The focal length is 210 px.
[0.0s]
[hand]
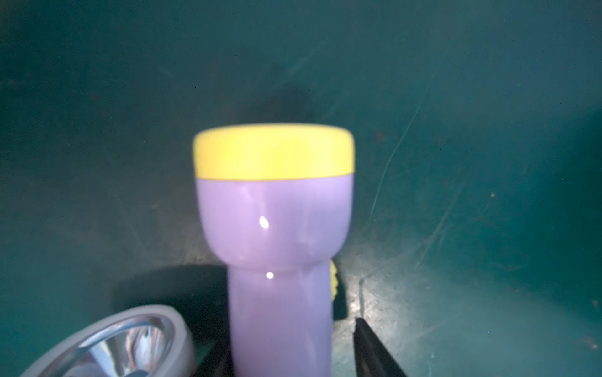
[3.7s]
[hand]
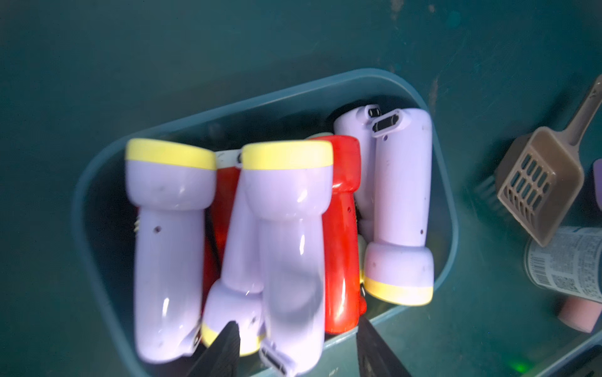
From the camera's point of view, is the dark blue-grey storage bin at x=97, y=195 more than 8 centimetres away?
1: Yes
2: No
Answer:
1
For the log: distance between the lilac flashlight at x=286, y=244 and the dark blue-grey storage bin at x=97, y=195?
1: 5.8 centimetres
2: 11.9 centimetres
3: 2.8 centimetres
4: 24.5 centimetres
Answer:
2
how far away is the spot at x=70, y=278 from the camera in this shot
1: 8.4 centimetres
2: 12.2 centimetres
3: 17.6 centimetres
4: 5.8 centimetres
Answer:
3
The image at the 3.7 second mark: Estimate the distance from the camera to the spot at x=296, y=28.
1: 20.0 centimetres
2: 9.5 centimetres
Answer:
1
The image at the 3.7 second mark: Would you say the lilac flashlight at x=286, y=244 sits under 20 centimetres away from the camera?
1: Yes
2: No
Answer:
1
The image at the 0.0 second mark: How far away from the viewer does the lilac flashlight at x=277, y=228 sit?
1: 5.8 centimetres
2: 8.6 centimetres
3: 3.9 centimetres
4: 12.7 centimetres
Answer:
1
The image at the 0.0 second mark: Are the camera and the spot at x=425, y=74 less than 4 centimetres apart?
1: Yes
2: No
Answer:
2
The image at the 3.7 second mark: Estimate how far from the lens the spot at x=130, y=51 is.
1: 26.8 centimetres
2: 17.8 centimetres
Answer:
2
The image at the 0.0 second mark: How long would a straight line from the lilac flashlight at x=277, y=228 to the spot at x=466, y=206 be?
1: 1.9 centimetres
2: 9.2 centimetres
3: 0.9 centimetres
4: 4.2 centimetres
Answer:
2
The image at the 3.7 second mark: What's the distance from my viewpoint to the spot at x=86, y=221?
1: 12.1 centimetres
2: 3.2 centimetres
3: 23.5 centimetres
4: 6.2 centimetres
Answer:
1
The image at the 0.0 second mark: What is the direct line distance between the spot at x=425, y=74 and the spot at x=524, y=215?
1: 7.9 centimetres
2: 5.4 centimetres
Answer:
1
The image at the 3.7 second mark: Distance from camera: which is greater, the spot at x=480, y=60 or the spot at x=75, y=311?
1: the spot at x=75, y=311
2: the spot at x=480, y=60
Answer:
2
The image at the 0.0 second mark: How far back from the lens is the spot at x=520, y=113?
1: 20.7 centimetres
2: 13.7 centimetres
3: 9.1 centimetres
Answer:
3
